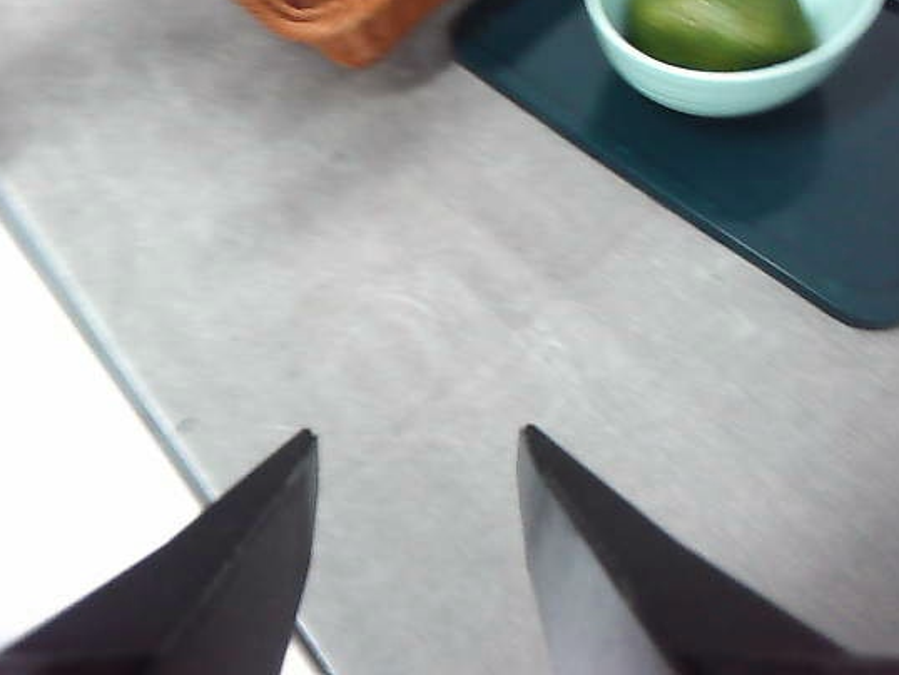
Tell me: which way should the gripper move sideways to line up with the dark tray at (819, 186), left or right?
A: left
B: right
B: right
Along the gripper's pointing axis, does a displacement of 20 inches bring the fingertips beyond the plane level with the dark tray at (819, 186)?
A: Yes
B: No
A: Yes
